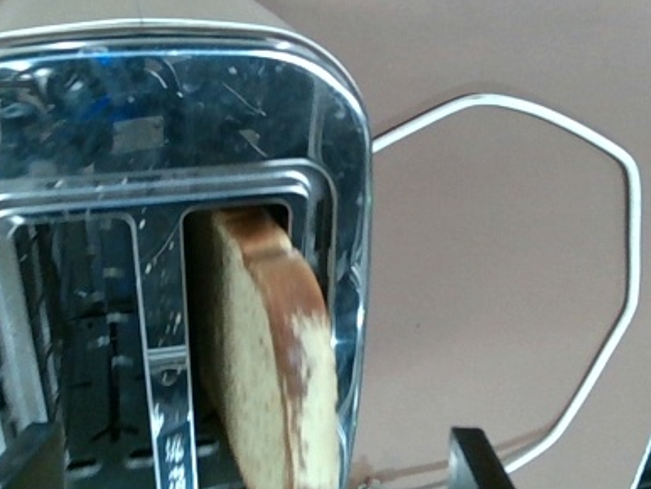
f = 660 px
From where the picture was taken, point (90, 289) is about 9 inches away.
From the lens, point (51, 174) is about 7 inches away.
Of point (611, 343) and point (348, 307), nearest the camera position is point (348, 307).
Taking depth into account, point (388, 336) and point (135, 162) are 13 inches apart.
Looking through the camera, point (21, 145) is about 7 inches away.
